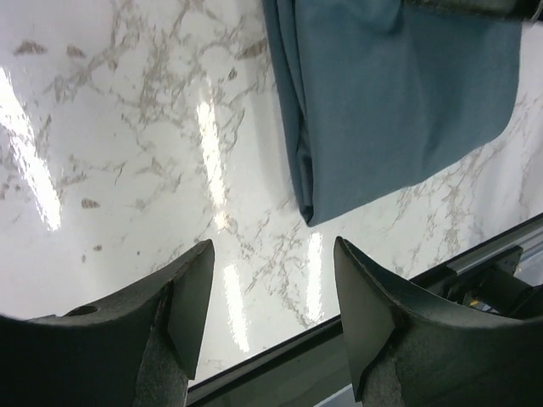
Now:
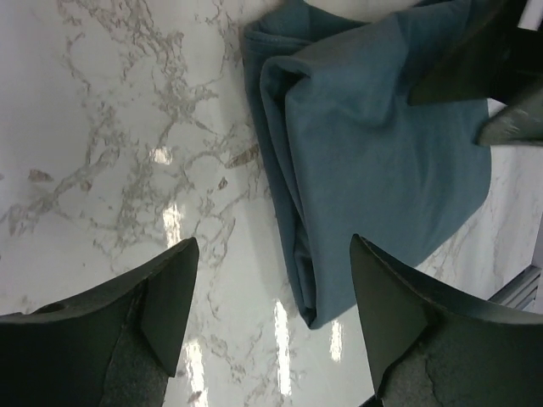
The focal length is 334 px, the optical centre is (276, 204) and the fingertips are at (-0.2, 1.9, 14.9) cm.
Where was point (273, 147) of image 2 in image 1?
[283, 43]
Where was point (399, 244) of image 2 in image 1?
[399, 153]
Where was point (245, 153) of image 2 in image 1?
[254, 46]
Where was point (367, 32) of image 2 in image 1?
out of view
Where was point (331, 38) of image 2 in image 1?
out of view
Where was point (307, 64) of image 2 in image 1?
out of view
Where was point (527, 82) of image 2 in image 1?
out of view
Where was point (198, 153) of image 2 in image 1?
[209, 43]
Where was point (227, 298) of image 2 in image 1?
[237, 181]
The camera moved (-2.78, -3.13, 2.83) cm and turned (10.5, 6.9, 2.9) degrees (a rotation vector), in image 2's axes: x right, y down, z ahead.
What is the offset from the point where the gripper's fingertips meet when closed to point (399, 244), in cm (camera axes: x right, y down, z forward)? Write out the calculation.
Match in image 1: (399, 153)
Lens distortion: small
With the camera's turn undone = (399, 153) rotated by (-10.5, -6.9, -2.9) degrees = (353, 210)
Parallax in x = 353 - 399 = -46 px
Pixels from centre = 353 - 276 = 77 px
Depth = (focal length × move right - pixels from centre × move ahead) / parallax = (334 × (-2.78) - 77 × 2.83) / (-46) = (-928.52 - 217.91) / (-46) = -1146.43 / (-46) = 24.9 cm
Right of the camera = (x - centre x) × depth / focal length = (399 - 276) × 24.9 / 334 = 9.2 cm
Down from the camera = (y - centre y) × depth / focal length = (244 - 204) × 24.9 / 334 = 3.0 cm
Offset = (right, down, depth) - fingertips = (9.2, 3.0, 24.9) - (-0.2, 1.9, 14.9) = (9.4, 1.1, 10.0) cm
Between the fingers? no
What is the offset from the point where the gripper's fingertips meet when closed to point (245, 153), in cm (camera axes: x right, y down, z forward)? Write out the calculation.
Match in image 1: (254, 46)
Lens distortion: small
With the camera's turn undone = (254, 46) rotated by (-10.5, -6.9, -2.9) degrees = (210, 116)
Parallax in y = 116 - 153 = -37 px
Pixels from centre = 116 - 204 = -88 px
Depth = (focal length × move down - pixels from centre × move ahead) / parallax = (334 × (-3.13) - (-88) × 2.83) / (-37) = (-1045.42 - (-249.04)) / (-37) = -796.38 / (-37) = 21.5 cm
Right of the camera = (x - centre x) × depth / focal length = (245 - 276) × 21.5 / 334 = -2.0 cm
Down from the camera = (y - centre y) × depth / focal length = (153 - 204) × 21.5 / 334 = -3.3 cm
Offset = (right, down, depth) - fingertips = (-2.0, -3.3, 21.5) - (-0.2, 1.9, 14.9) = (-1.8, -5.2, 6.6) cm
Between the fingers? no
